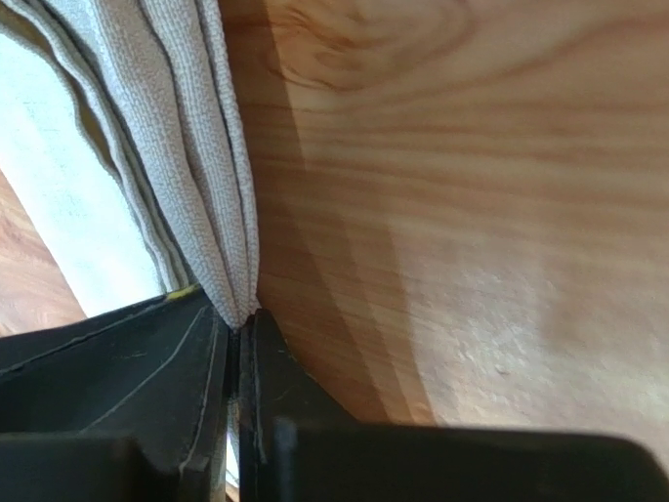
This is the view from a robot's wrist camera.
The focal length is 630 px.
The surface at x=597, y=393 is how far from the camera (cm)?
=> 12.4 cm
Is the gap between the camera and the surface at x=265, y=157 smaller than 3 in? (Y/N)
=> N
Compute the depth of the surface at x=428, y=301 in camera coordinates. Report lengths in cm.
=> 13.9 cm
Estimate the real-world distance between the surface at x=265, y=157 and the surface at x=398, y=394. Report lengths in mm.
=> 72 mm
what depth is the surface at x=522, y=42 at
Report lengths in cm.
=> 9.1 cm
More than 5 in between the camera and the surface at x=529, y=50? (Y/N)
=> N
